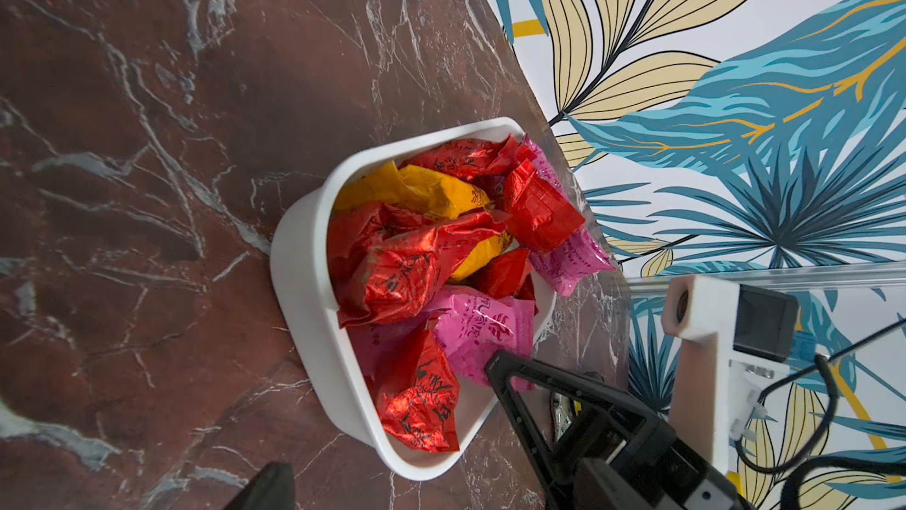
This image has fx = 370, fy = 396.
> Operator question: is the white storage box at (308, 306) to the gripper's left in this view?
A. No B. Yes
B
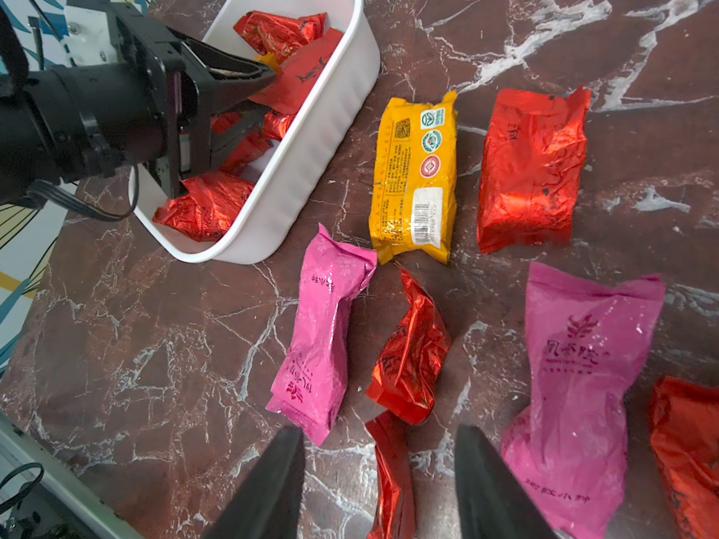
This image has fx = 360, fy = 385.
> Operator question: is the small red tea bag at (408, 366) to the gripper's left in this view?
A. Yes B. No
B
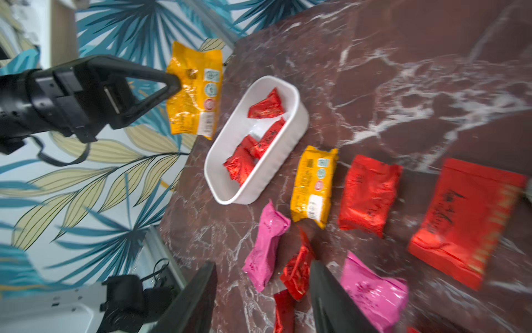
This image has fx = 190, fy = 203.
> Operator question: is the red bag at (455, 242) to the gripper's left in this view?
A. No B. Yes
A
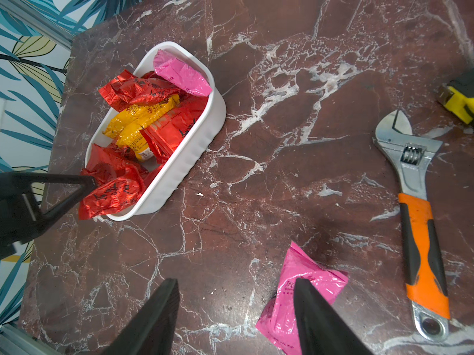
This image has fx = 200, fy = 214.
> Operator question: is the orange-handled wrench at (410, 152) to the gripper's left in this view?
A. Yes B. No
B
